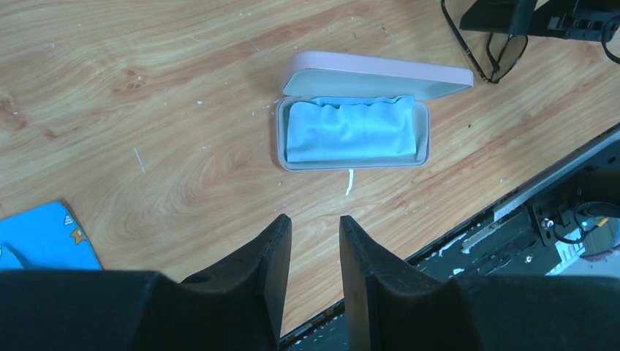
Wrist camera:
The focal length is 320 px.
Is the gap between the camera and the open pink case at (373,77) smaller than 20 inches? yes
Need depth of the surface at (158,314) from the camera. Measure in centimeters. around 3.3 centimeters
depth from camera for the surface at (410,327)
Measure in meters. around 0.048 meters
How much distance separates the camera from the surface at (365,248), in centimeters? around 9.8 centimeters
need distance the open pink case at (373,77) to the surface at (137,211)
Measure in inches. around 8.9 inches
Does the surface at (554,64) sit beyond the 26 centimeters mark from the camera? yes
